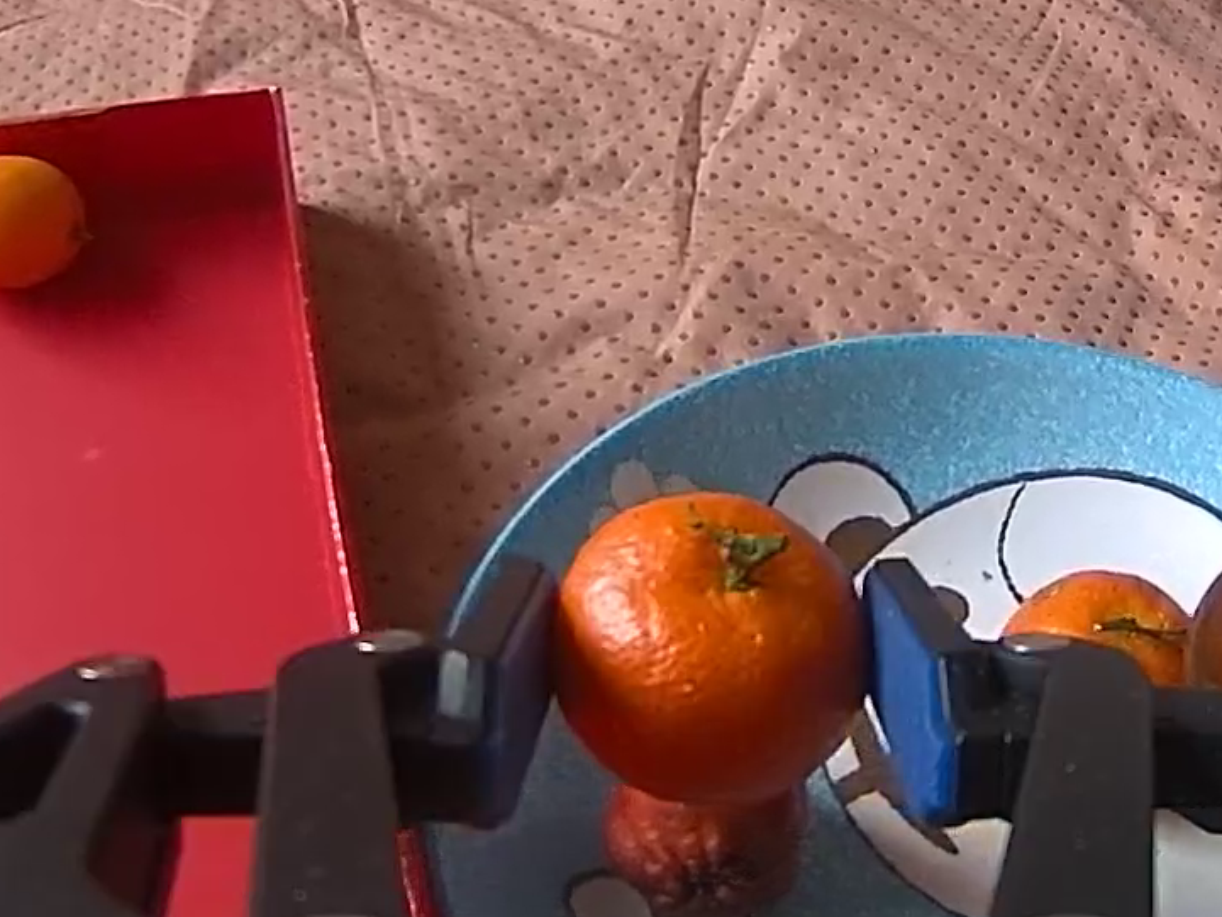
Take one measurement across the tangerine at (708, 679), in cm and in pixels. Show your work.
Physical size ≈ 3.7 cm
Edge pixels: (708, 494), (708, 805)
Size in pixels = 805 − 494 = 311 px
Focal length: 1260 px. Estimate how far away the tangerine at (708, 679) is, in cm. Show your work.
Depth = focal length × physical size ÷ size in pixels = 1260 × 3.7 ÷ 311 = 15.0 cm
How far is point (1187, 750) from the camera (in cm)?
9.5
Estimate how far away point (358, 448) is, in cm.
24.7
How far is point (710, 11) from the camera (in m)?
0.380
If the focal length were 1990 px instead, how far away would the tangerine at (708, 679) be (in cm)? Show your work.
Depth = focal length × physical size ÷ size in pixels = 1990 × 3.7 ÷ 311 = 23.7 cm
